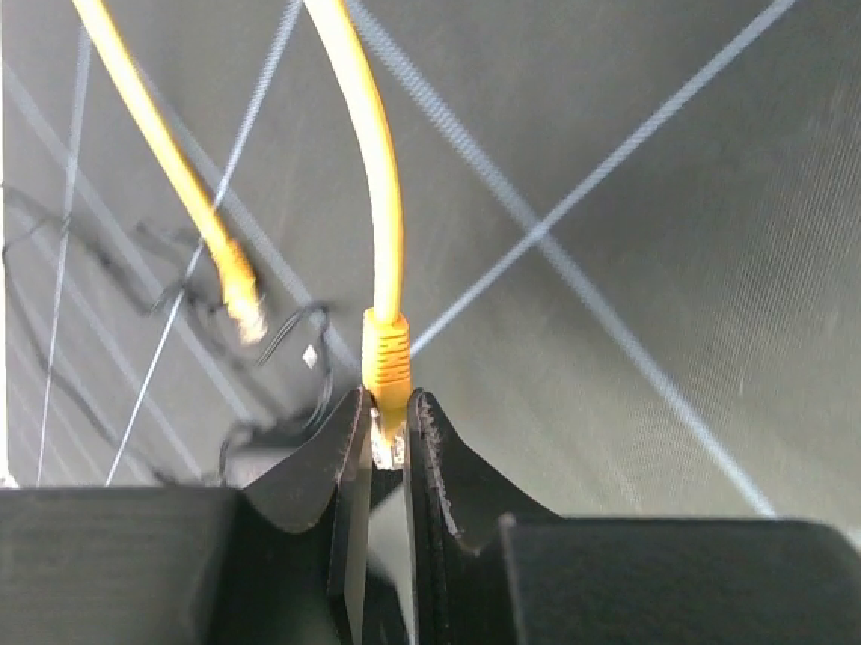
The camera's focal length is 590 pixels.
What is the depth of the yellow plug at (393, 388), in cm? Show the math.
True size ≈ 1.0 cm
Opposite edges: (367, 388), (410, 388)
Apparent size = 410 - 367 = 43 px
Distance from the camera = focal length × true size / apparent size = 590 × 1.0 / 43 = 13.7 cm
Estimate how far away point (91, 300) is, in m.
0.398
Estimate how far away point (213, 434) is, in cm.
35.3
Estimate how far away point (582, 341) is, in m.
0.168
